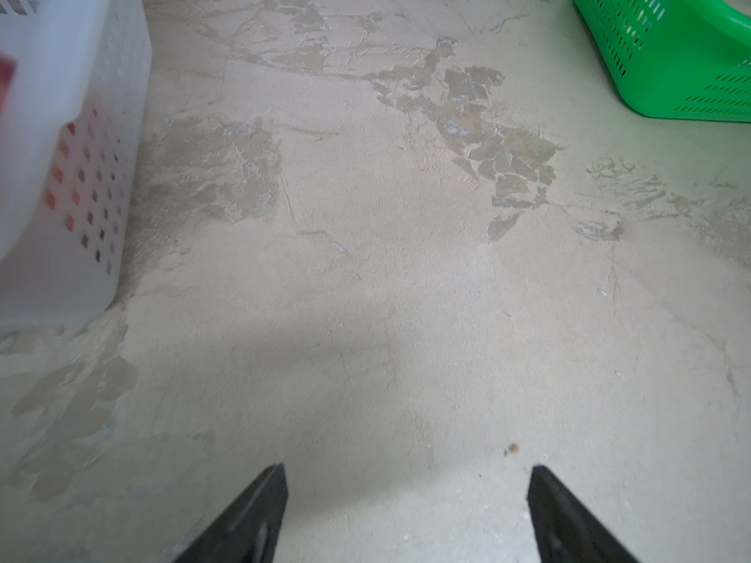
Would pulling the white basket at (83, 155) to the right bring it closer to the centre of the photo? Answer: Yes
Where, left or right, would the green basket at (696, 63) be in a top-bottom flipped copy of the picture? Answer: Right
